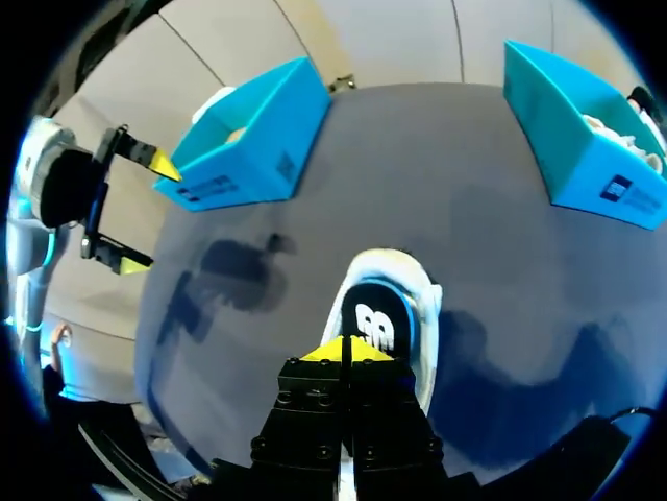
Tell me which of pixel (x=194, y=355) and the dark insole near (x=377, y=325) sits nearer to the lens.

the dark insole near (x=377, y=325)

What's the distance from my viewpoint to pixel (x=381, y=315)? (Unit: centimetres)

15.0 cm

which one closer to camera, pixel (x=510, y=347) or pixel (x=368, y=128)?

pixel (x=510, y=347)

